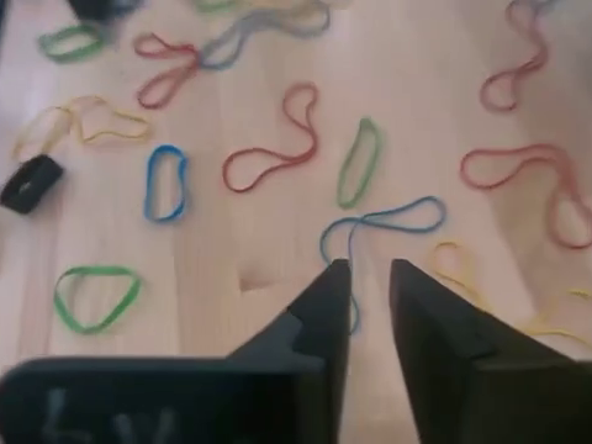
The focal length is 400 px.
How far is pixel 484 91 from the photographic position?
1.056 feet

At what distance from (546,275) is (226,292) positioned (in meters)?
0.218

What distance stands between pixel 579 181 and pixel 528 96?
0.084 m

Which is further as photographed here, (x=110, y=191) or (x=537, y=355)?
(x=110, y=191)

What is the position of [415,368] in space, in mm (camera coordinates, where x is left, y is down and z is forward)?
(-25, 30, 82)

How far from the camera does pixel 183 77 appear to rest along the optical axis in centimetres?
38.9

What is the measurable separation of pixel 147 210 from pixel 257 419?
0.318 m

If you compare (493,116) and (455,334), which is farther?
(493,116)

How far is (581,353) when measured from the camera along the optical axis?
0.228 metres

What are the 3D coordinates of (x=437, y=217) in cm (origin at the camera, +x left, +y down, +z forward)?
(-10.2, -0.3, 28.3)

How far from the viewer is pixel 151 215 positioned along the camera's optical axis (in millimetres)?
328

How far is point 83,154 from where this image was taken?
0.369 meters

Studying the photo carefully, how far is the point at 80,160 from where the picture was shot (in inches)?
14.42

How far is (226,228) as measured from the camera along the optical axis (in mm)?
310

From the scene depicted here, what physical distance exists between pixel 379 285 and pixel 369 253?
2.4 centimetres

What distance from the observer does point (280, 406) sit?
0.034 metres

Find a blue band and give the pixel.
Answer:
[382, 222]

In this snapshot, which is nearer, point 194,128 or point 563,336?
point 563,336
